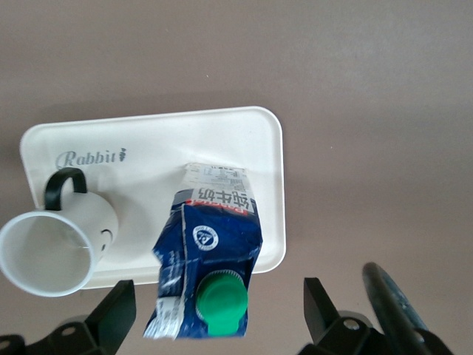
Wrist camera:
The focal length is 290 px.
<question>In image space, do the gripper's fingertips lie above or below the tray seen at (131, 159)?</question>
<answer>below</answer>
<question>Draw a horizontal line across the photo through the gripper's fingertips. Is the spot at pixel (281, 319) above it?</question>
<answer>no</answer>
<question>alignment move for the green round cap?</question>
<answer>0.1 inches to the right and 0.4 inches down</answer>
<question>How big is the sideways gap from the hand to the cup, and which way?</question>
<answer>8.1 inches to the left</answer>
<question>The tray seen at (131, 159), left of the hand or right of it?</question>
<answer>left</answer>
